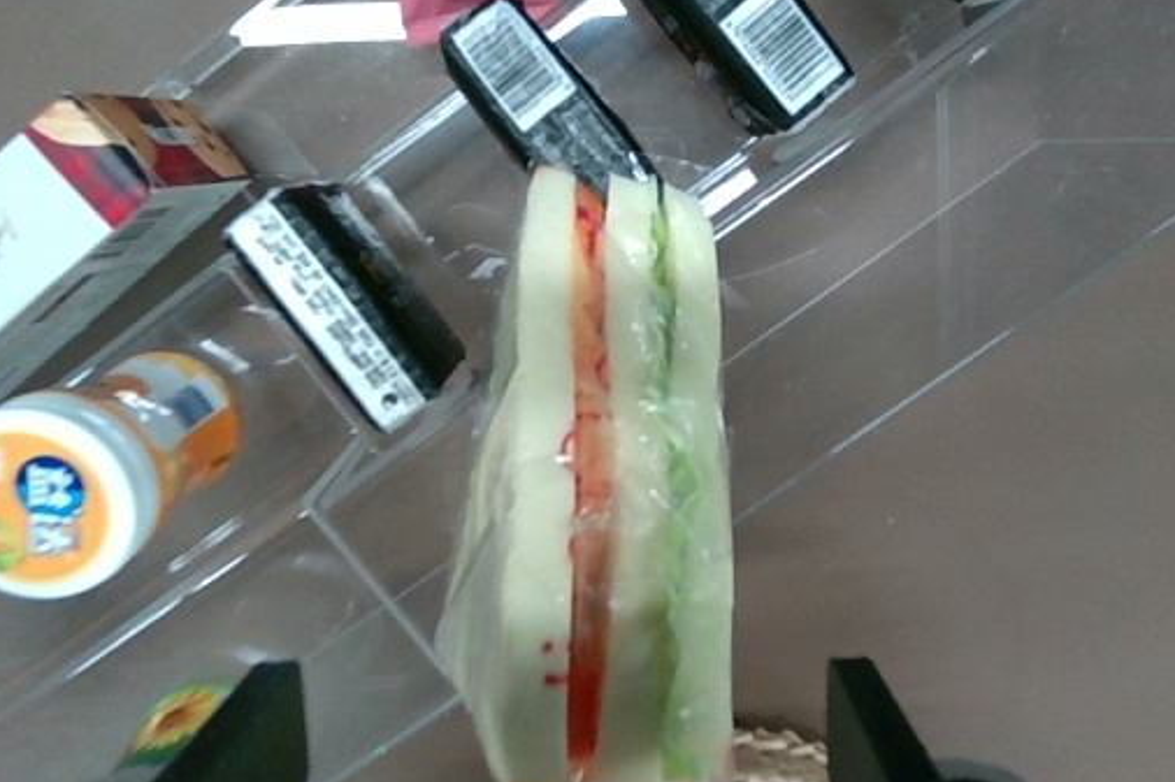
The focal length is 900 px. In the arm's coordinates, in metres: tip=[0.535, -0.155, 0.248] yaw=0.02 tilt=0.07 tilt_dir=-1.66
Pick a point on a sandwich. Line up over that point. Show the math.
Sandwich: pixel (586, 627)
Where the gripper would land: (579, 625)
Gap right in the picture ≈ 0.001 m
Gap up in the picture ≈ -0.002 m
Picture right, in the arm's axes = (cos(yaw), sin(yaw)) = (cos(0.02), sin(0.02)) = (1.000, 0.020)
Picture up, in the arm's axes = (-sin(yaw), cos(yaw)) = (-0.020, 1.000)
Move = gap right · picture right + gap up · picture up = 0.001 · (1.000, 0.020) + (-0.002) · (-0.020, 1.000) = (0.001, -0.002) m
Target = tip + move = (0.535, -0.155) + (0.001, -0.002) = (0.536, -0.157) m
Distance to move = √(0.001² + (-0.002)²) = 0.002 m
Lined up already (within 0.02 m)? 0.002 < 0.02, so yes
